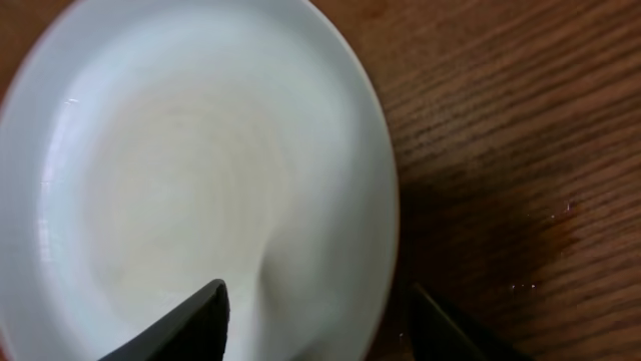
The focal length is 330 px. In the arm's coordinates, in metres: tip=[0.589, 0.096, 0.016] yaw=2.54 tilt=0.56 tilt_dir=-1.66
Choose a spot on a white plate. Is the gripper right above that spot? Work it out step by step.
White plate: pixel (196, 158)
Going straight down, the gripper lands at: (335, 280)
Offset right in the picture: about -0.061 m
Offset up in the picture: about 0.045 m
Picture right, in the arm's axes = (cos(yaw), sin(yaw)) = (cos(2.54), sin(2.54)) = (-0.824, 0.566)
Picture up, in the arm's axes = (-sin(yaw), cos(yaw)) = (-0.566, -0.824)
Move = offset right * picture right + offset up * picture up = -0.061 * (-0.824, 0.566) + 0.045 * (-0.566, -0.824) = (0.025, -0.072) m
New position = tip + move = (0.589, 0.096) + (0.025, -0.072) = (0.614, 0.024) m
Length of the move = sqrt(0.025^2 + (-0.072)^2) = 0.076 m
Lined up (within 0.02 m)? 0.076 >= 0.02, so no
